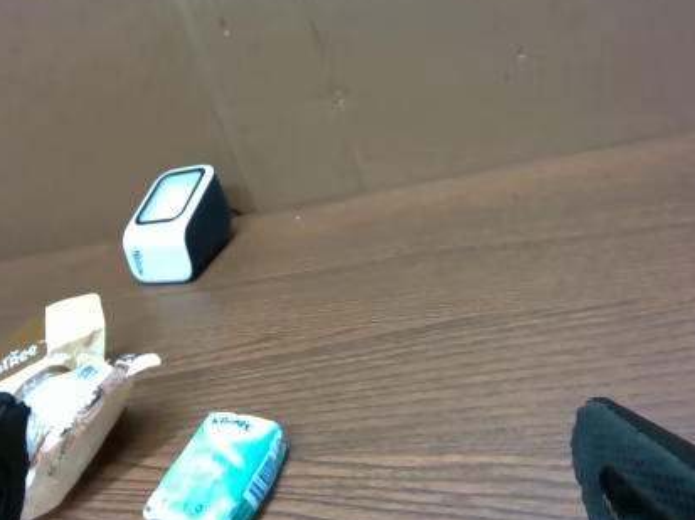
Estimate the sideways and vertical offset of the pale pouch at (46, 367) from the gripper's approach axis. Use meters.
0.197 m left / 0.190 m down

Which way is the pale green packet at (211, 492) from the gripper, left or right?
left

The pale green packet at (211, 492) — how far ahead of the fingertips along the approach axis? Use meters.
0.132 m

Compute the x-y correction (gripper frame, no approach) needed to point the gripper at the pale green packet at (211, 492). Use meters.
0.055 m left / 0.180 m down

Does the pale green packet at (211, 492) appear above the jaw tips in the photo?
no

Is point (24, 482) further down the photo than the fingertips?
yes

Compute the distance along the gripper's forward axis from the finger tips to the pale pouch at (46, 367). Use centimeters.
24.5 cm

